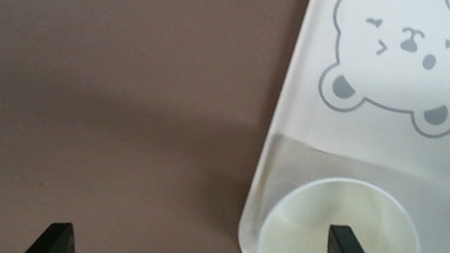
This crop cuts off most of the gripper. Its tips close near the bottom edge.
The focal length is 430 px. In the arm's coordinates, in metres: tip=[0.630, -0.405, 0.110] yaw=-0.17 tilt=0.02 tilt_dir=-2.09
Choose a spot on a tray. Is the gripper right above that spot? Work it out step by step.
Tray: pixel (432, 76)
Going straight down, the gripper lands at: (213, 161)
Offset right in the picture ~ 0.140 m
Offset up in the picture ~ 0.055 m
Picture right, in the arm's axes = (cos(yaw), sin(yaw)) = (cos(-0.17), sin(-0.17)) = (0.986, -0.169)
Picture up, in the arm's axes = (-sin(yaw), cos(yaw)) = (0.169, 0.986)
Move = offset right * picture right + offset up * picture up = 0.140 * (0.986, -0.169) + 0.055 * (0.169, 0.986) = (0.147, 0.031) m
Target = tip + move = (0.630, -0.405) + (0.147, 0.031) = (0.777, -0.374) m
Length of the move = sqrt(0.147**2 + 0.031**2) = 0.150 m
Lined up (within 0.02 m)? 0.150 >= 0.02, so no
